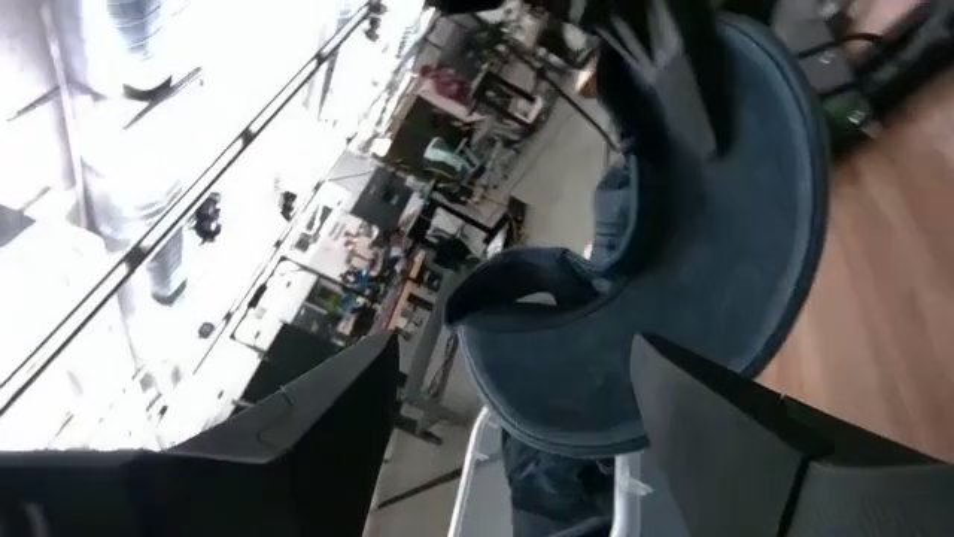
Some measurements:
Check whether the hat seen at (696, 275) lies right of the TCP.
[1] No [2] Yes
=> [2] Yes
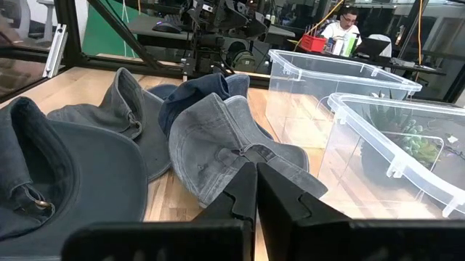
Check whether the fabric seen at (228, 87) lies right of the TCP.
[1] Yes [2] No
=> [2] No
